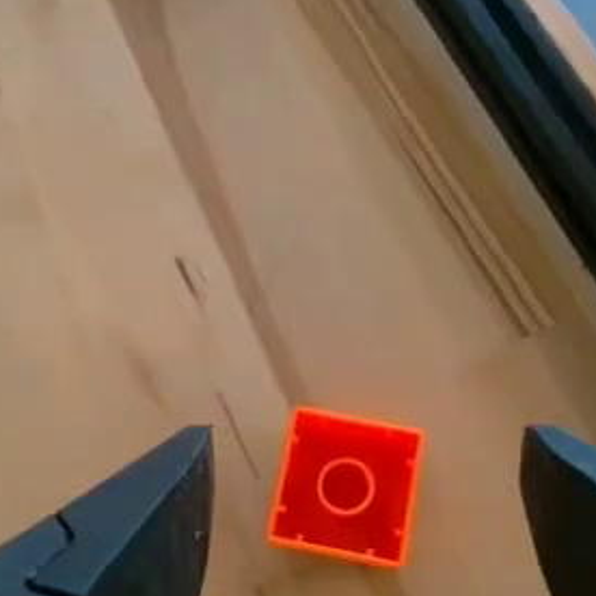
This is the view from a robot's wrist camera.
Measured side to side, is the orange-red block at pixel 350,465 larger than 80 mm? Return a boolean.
False
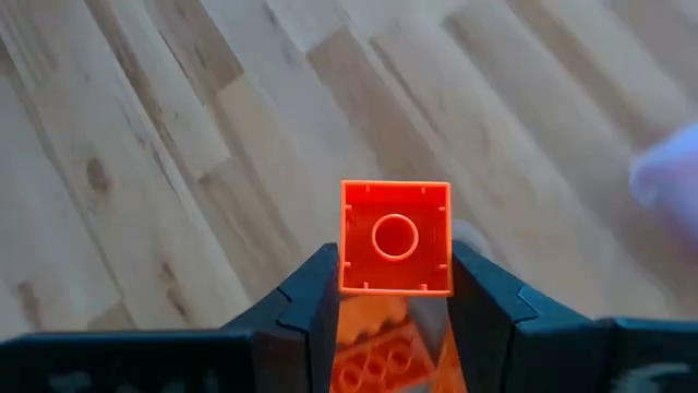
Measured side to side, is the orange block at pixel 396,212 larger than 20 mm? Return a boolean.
True
